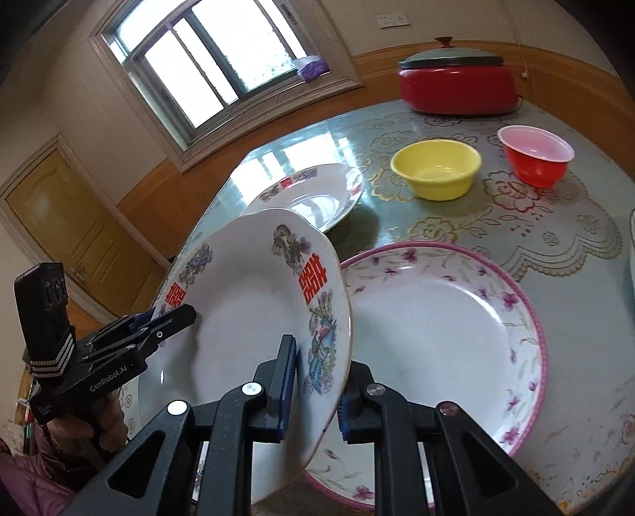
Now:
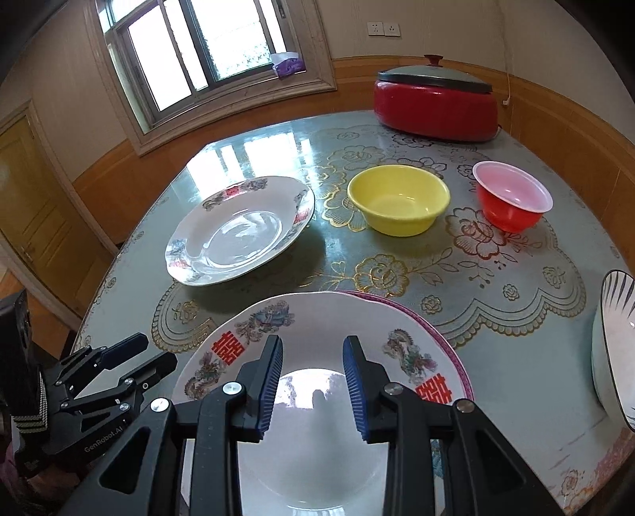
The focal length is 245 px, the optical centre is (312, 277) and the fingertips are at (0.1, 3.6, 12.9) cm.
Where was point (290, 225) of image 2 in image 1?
[345, 200]
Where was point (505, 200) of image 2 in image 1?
[531, 155]
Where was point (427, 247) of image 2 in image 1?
[469, 207]
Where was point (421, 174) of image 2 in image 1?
[453, 144]
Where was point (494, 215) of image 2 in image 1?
[525, 173]
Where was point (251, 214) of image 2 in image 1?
[307, 199]
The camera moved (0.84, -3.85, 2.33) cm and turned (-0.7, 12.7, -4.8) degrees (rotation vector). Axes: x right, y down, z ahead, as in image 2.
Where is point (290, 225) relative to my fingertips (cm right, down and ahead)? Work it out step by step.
Same point in image 1: (345, 200)
Lens distortion: small
With the camera's turn undone = (345, 200) rotated by (0.7, -12.7, 4.8) degrees = (297, 198)
Parallax in y = 198 - 225 = -27 px
Pixels from centre = 198 - 277 = -79 px
Depth = (focal length × move down - pixels from centre × move ahead) / parallax = (245 × (-3.85) - (-79) × 2.33) / (-27) = (-943.25 - (-184.07)) / (-27) = -759.18 / (-27) = 28.1 cm
Right of the camera ≈ -2.6 cm
Down from the camera ≈ -6.1 cm
From the fingertips = (right, down, depth) - fingertips = (-2.6, -6.1, 28.1) - (0.1, 3.6, 12.9) = (-2.7, -9.7, 15.2) cm
If I closed now, would that point be between the fingertips? no
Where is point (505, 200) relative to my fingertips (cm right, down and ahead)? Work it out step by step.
Same point in image 1: (531, 155)
Lens distortion: too large to triangulate
Depth by eye ≈ 19.2 cm
Right of the camera ≈ 20.7 cm
Down from the camera ≈ -8.3 cm
From the fingertips = (right, down, depth) - fingertips = (20.7, -8.3, 19.2) - (0.1, 3.6, 12.9) = (20.6, -11.9, 6.3) cm
If I closed now, would that point be between the fingertips? no
